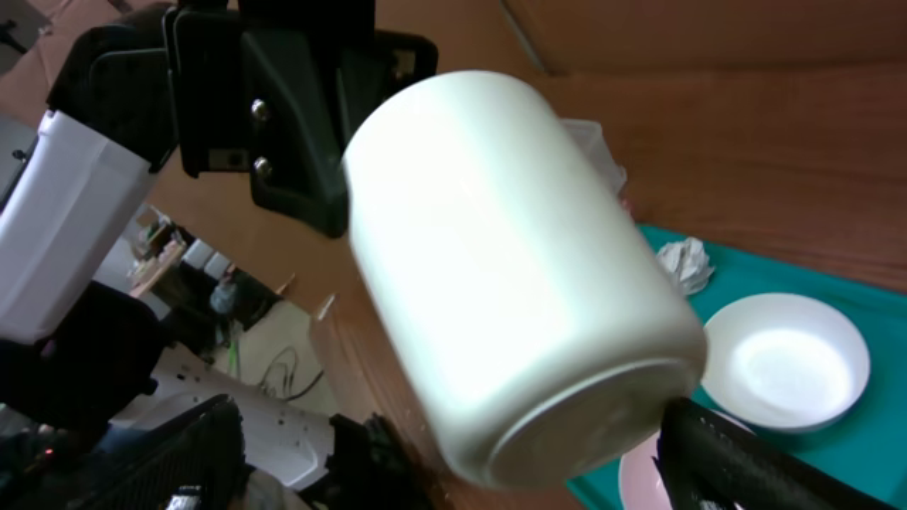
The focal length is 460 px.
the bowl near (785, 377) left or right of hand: right
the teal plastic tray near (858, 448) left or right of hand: right
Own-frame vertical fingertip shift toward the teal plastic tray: down
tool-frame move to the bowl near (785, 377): 28.7 cm to the right / 18.8 cm down / 24.1 cm forward
